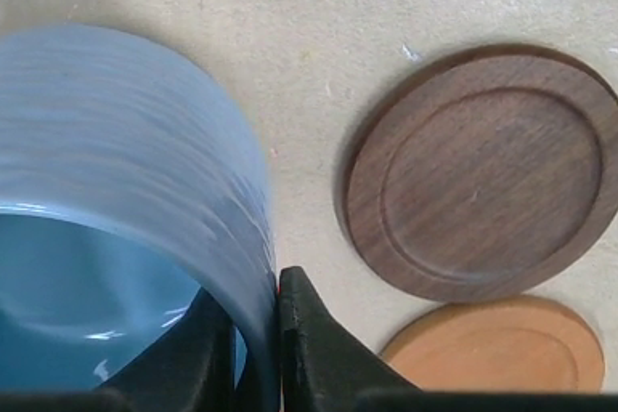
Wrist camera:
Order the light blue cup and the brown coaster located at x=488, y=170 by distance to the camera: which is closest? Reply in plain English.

Should be the light blue cup.

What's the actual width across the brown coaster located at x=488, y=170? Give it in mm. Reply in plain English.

Roughly 87 millimeters.

